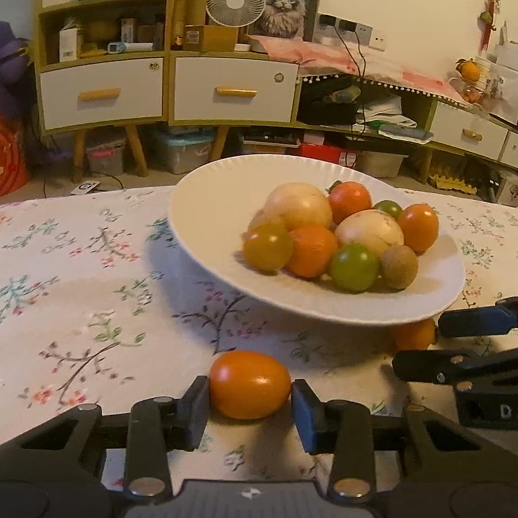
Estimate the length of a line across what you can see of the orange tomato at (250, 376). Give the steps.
True size ≈ 3.0 cm
Endpoints: (250, 351), (250, 419)
Size in pixels = 419 − 351 = 68 px
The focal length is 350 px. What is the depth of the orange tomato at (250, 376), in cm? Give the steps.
Distance from the camera = focal length × true size / size in pixels = 350 × 3.0 / 68 = 15.4 cm
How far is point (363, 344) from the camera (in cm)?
20.1
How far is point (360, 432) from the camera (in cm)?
8.2
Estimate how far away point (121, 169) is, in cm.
100.5
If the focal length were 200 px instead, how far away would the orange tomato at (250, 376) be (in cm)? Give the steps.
Distance from the camera = focal length × true size / size in pixels = 200 × 3.0 / 68 = 8.8 cm
